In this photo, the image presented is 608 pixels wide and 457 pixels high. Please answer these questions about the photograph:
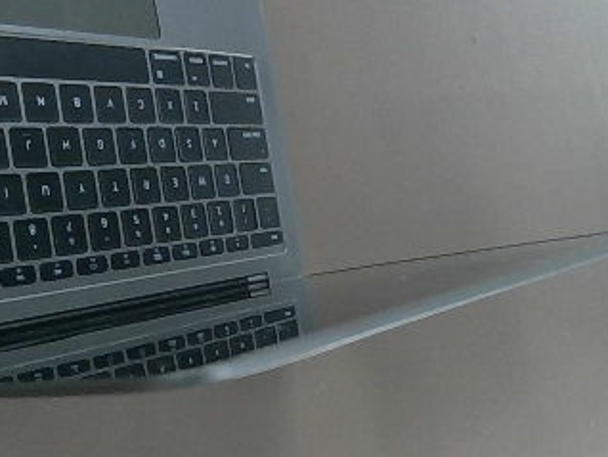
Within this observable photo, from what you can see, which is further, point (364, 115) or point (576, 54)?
point (576, 54)

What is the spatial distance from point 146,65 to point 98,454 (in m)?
0.178

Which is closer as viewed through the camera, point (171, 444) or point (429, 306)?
point (429, 306)

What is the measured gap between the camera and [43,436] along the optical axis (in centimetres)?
34.8

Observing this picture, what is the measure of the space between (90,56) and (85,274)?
0.317ft

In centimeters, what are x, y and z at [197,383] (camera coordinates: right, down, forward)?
(-1.5, 2.2, 12.5)

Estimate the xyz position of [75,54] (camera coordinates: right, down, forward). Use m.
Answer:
(-0.098, -0.075, 0.378)

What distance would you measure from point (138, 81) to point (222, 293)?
10.9cm

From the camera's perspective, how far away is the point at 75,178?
36.8 centimetres

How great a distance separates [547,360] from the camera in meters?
0.743

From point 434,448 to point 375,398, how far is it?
0.242 feet

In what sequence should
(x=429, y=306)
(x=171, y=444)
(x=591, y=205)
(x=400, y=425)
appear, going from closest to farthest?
(x=429, y=306)
(x=171, y=444)
(x=400, y=425)
(x=591, y=205)

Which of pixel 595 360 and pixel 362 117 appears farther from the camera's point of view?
pixel 595 360

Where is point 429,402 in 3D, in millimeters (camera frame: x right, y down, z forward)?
(81, 114, 588)

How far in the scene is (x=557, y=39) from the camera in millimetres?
859

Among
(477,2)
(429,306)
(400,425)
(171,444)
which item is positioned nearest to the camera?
(429,306)

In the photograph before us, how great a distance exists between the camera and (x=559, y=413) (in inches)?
29.33

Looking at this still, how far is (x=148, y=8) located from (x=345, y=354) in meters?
0.226

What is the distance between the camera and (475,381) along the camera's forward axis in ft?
2.098

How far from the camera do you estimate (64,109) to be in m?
0.368

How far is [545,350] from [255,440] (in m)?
0.367

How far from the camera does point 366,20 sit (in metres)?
0.594

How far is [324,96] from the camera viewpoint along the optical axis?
0.543 metres
